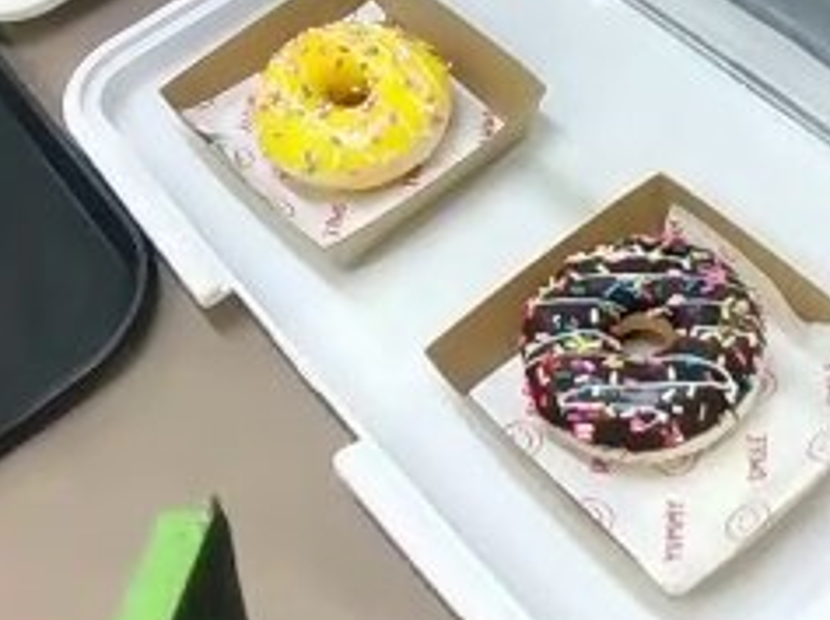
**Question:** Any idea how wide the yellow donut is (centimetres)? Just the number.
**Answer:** 9.1

